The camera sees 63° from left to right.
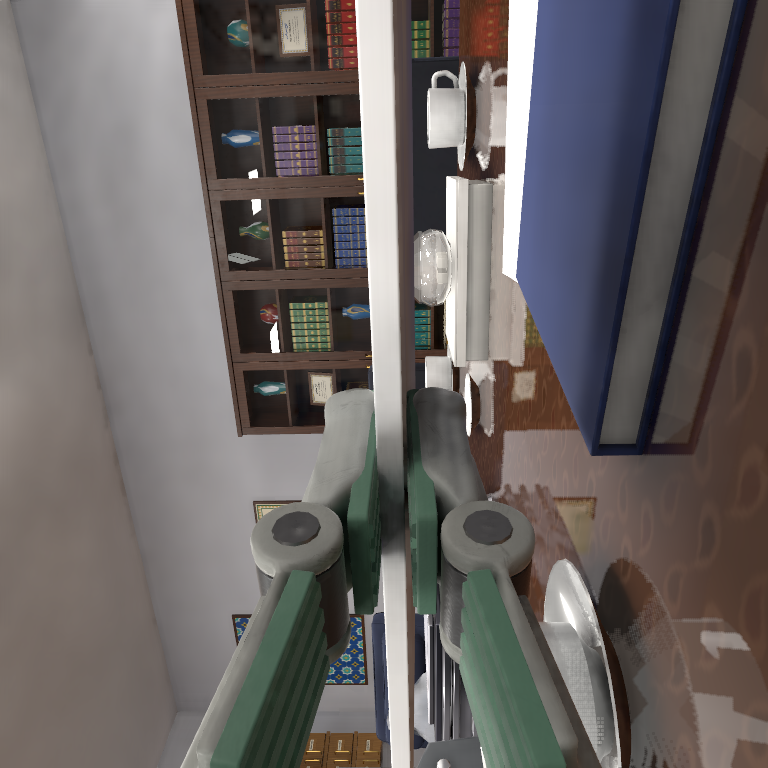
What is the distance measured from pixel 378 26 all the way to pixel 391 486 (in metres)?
0.077

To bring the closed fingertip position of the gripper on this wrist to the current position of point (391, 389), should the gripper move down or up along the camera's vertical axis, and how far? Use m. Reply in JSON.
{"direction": "up", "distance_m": 0.017}

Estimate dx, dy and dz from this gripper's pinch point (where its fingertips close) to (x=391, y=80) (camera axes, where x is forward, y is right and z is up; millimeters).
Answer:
(-49, -2, 60)

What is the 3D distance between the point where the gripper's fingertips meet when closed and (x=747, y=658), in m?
0.132

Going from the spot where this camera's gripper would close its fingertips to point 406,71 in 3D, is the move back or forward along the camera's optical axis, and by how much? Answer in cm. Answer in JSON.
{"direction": "forward", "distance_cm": 2.1}

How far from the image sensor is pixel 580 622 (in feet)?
1.123

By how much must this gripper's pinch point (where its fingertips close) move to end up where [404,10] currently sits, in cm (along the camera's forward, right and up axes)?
(0.5, 0.2, 10.3)

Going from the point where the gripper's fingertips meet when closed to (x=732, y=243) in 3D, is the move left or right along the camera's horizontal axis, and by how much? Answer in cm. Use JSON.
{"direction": "right", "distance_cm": 10.3}

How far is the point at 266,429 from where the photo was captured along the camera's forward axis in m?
4.059

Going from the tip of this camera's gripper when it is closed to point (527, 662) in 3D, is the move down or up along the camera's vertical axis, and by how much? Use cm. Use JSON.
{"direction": "down", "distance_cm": 1.7}

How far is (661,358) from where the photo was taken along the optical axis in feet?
0.780

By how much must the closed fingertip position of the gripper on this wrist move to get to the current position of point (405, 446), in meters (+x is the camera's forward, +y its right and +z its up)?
(-0.006, 0.002, 0.005)

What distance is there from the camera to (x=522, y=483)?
54.3 cm

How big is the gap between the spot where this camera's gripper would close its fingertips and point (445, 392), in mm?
20

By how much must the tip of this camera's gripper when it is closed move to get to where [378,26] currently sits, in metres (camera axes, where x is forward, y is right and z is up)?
(-0.052, -0.003, 0.066)

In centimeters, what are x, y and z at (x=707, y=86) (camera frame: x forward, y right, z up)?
(19.1, 10.0, 9.2)

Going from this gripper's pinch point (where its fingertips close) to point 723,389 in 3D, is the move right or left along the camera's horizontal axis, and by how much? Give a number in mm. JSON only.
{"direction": "right", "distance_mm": 104}

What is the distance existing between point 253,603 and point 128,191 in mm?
3292

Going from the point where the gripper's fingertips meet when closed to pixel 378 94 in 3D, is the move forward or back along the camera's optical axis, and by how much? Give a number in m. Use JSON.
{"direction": "back", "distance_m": 0.048}
